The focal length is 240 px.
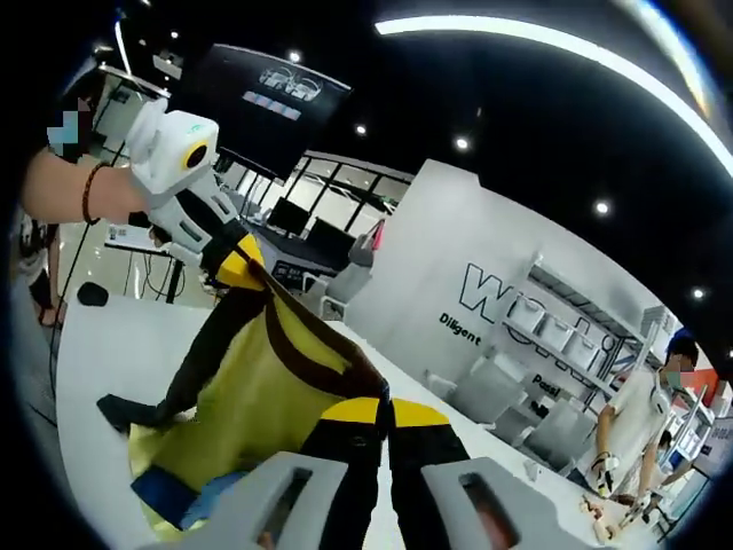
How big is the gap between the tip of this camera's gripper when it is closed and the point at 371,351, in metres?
0.98

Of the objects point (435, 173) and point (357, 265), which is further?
point (435, 173)

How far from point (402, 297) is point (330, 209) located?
2.42 metres

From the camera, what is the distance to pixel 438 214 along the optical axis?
2.76 metres

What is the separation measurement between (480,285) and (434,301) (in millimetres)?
551

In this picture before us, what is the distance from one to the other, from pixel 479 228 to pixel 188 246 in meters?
2.84

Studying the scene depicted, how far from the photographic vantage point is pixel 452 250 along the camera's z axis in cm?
267.4

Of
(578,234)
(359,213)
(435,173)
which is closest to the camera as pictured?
(578,234)

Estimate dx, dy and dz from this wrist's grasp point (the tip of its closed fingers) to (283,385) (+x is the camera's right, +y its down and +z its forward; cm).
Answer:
(-8.1, 1.5, 2.7)

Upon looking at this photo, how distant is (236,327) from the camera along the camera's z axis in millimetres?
200

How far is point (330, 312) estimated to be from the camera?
2130 mm

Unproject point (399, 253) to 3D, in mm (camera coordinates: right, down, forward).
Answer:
(222, -400, 2863)

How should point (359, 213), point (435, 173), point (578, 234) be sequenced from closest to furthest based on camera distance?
point (578, 234), point (435, 173), point (359, 213)

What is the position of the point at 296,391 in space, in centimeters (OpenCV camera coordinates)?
(-5.8, 7.2, 14.9)

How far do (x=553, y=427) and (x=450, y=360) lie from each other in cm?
137.2

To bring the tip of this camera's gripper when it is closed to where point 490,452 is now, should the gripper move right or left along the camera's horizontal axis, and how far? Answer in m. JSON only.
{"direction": "right", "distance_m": 0.395}

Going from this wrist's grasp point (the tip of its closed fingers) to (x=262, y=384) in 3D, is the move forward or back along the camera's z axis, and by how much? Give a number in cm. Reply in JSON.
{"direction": "forward", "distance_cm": 3.4}

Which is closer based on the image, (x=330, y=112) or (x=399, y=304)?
(x=330, y=112)

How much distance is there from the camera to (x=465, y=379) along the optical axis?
5.831 ft

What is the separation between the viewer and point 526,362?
2154 mm

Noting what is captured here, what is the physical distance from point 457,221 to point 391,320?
1.41 m

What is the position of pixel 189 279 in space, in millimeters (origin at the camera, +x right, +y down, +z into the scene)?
(-1956, -87, 1912)

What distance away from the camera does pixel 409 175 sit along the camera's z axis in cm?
369.9

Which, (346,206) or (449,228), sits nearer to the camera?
(449,228)

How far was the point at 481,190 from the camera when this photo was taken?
262.6 centimetres

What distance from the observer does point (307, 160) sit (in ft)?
15.76

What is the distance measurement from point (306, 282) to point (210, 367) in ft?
7.50
